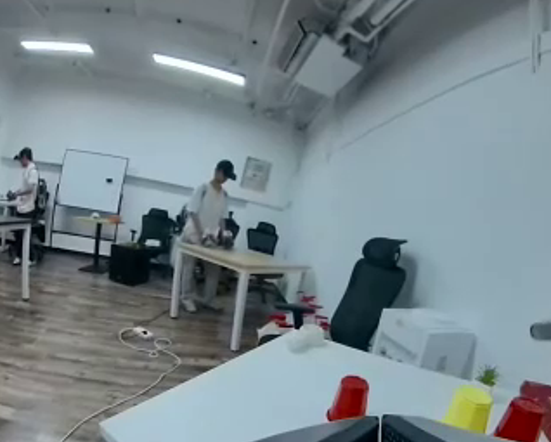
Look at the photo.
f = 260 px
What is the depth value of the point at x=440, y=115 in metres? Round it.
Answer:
The point at x=440, y=115 sits 1.4 m from the camera.
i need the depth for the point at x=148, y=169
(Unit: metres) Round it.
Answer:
The depth of the point at x=148, y=169 is 4.9 m.
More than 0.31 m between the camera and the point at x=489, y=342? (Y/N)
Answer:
Y
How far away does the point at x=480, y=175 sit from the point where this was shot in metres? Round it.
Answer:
The camera depth at the point at x=480, y=175 is 1.0 m.
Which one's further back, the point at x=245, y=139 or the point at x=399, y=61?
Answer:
Between the point at x=399, y=61 and the point at x=245, y=139, the one that lies farther from the camera is the point at x=245, y=139.
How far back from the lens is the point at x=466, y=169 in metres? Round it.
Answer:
Measured from the camera, the point at x=466, y=169 is 1.1 m away.
